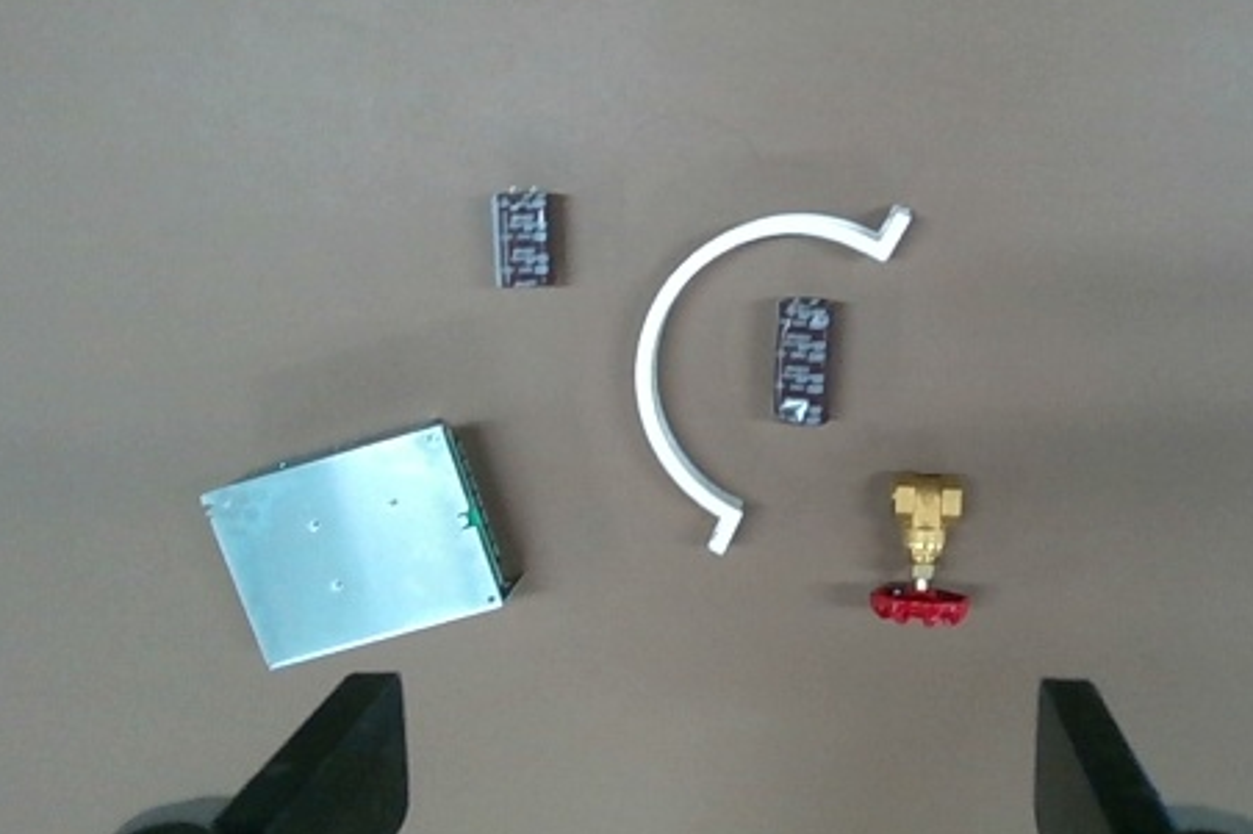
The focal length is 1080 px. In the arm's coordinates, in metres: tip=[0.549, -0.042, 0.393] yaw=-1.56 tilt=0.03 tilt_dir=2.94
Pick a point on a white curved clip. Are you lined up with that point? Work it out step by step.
White curved clip: pixel (869, 242)
Where the gripper would land: (772, 368)
Error right in the picture ≈ 0.050 m
Error up in the picture ≈ 0.062 m
Picture right, in the arm's axes = (cos(yaw), sin(yaw)) = (cos(-1.56), sin(-1.56)) = (0.011, -1.000)
Picture up, in the arm's axes = (-sin(yaw), cos(yaw)) = (1.000, 0.011)
Move = error right × picture right + error up × picture up = 0.050 × (0.011, -1.000) + 0.062 × (1.000, 0.011) = (0.063, -0.049) m
Target = tip + move = (0.549, -0.042) + (0.063, -0.049) = (0.612, -0.091) m
Length of the move = √(0.063² + (-0.049)²) = 0.080 m
Lined up (within 0.02 m)? 0.080 ≥ 0.02, so no
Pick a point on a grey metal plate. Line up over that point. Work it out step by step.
Grey metal plate: pixel (356, 547)
Where the gripper would land: (772, 368)
Error right in the picture ≈ -0.211 m
Error up in the picture ≈ -0.085 m
Picture right, in the arm's axes = (cos(yaw), sin(yaw)) = (cos(-1.56), sin(-1.56)) = (0.011, -1.000)
Picture up, in the arm's axes = (-sin(yaw), cos(yaw)) = (1.000, 0.011)
Move = error right × picture right + error up × picture up = -0.211 × (0.011, -1.000) + (-0.085) × (1.000, 0.011) = (-0.087, 0.210) m
Target = tip + move = (0.549, -0.042) + (-0.087, 0.210) = (0.462, 0.168) m
Length of the move = √((-0.087)² + 0.210²) = 0.227 m
Lined up already (within 0.02 m)? 0.227 ≥ 0.02, so no
